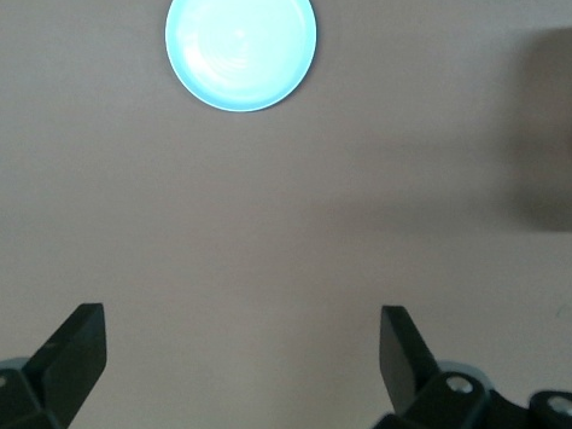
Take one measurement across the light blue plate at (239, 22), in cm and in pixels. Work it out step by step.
True size ≈ 18.5 cm
Opposite edges: (165, 33), (315, 33)
Size in pixels = 315 - 165 = 150 px
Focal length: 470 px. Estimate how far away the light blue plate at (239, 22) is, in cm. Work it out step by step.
Depth = focal length * true size / size in pixels = 470 * 18.5 / 150 = 58.0 cm
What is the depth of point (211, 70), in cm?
59.1
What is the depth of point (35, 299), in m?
0.653
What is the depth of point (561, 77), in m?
0.576
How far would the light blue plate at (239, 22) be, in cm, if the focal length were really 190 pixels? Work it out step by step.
Depth = focal length * true size / size in pixels = 190 * 18.5 / 150 = 23.4 cm
